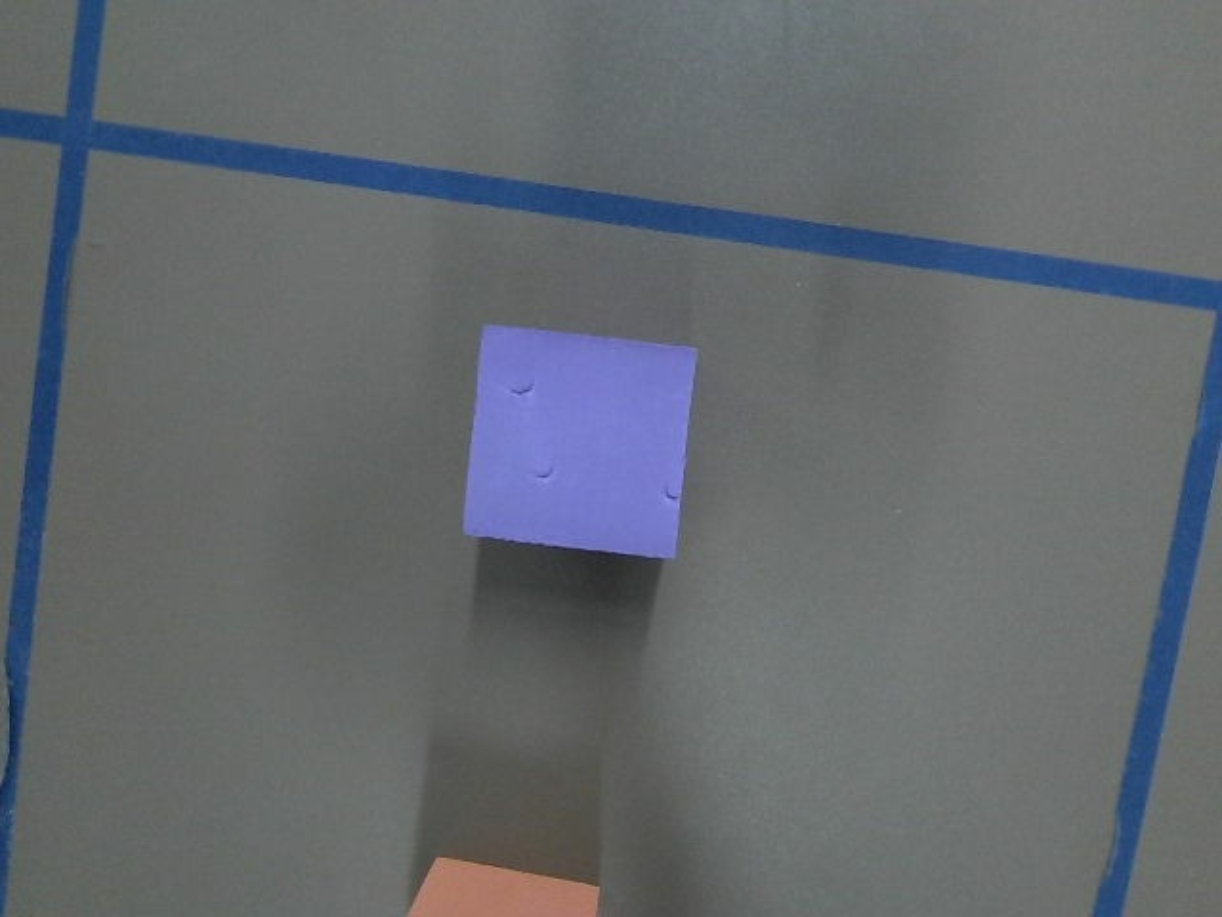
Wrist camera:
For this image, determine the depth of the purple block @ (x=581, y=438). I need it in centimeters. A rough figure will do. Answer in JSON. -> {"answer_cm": 25}
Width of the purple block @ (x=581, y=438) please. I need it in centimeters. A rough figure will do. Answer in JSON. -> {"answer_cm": 6}
